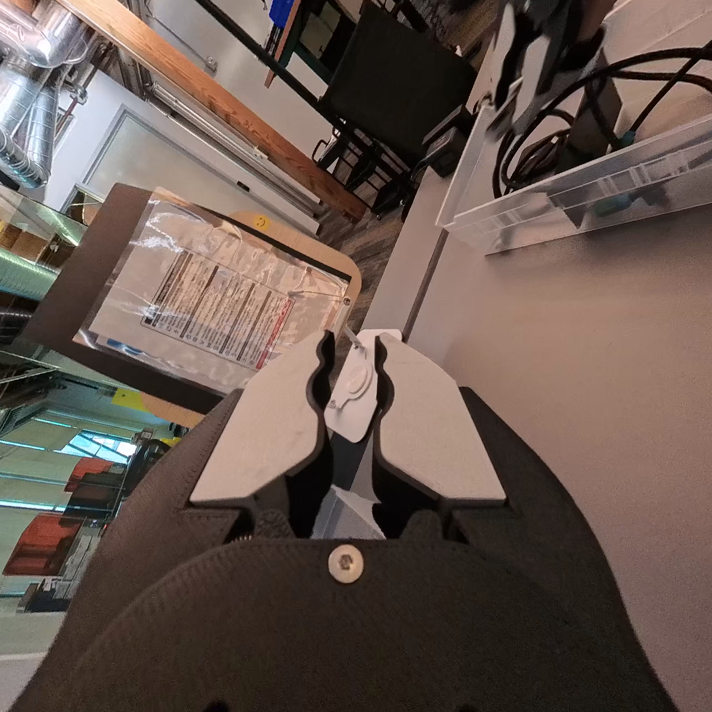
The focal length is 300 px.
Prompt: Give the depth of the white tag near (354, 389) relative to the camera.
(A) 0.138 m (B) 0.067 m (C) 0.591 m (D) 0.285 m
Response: C

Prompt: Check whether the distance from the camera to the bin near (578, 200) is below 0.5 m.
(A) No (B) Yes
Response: B

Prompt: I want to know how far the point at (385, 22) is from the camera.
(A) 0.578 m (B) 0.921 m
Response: B

